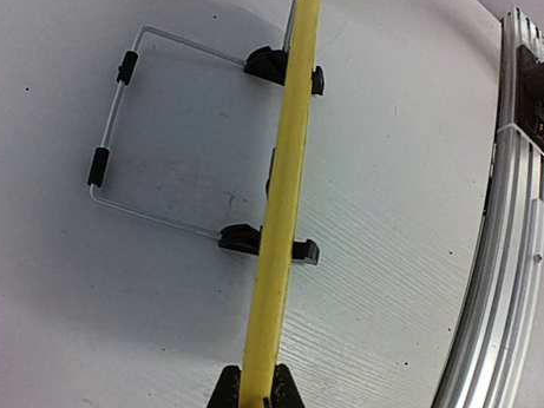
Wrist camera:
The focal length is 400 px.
The up/down move of the end effector in its own frame that lines it up with the yellow strip near <277, 234> is 0.044 m up.
Lining my fingers up with the yellow strip near <277, 234> takes a sideways move of 0.003 m right.
